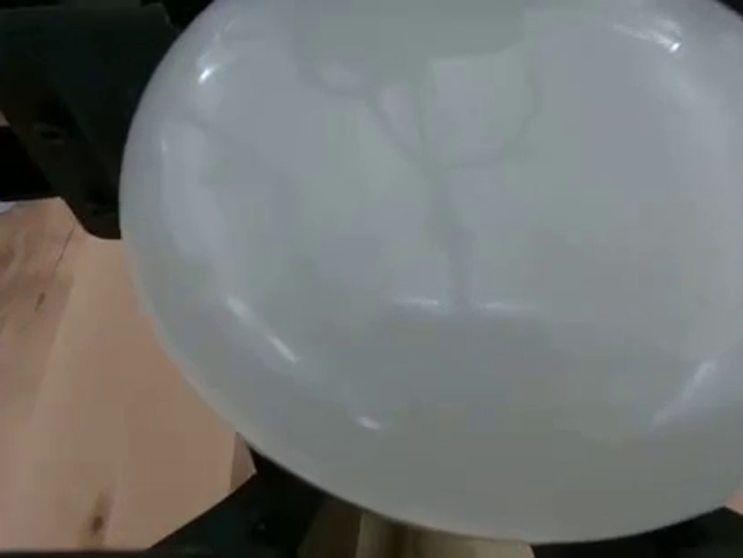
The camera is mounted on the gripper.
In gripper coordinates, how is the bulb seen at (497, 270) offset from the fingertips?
Right: 0.1 in, up: 1.5 in, back: 1.4 in

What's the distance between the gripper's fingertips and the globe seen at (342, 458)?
2.0 in

